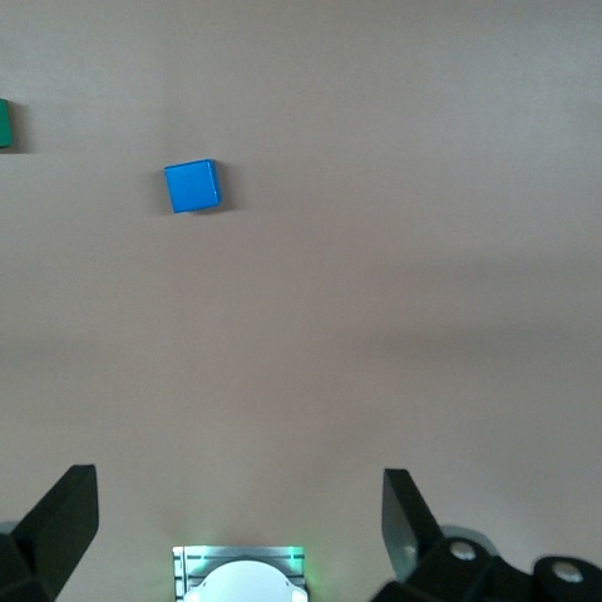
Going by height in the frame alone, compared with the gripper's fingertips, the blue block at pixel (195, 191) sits higher.
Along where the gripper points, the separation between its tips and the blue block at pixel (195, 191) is 37.5 cm.
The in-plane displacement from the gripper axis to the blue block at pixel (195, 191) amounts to 7.4 cm left and 13.7 cm up.
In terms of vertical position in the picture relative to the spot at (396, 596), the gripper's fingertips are further up.
